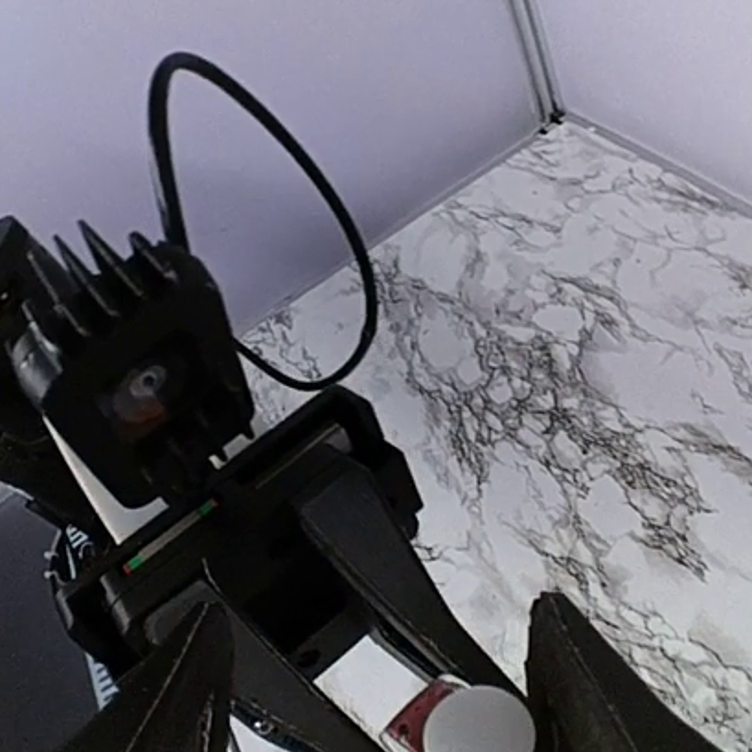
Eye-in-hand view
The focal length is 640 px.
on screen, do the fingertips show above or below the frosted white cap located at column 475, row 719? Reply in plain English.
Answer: The fingertips appear above the frosted white cap located at column 475, row 719 in the picture.
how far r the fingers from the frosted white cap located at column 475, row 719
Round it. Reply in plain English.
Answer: About 2 cm from the frosted white cap located at column 475, row 719.
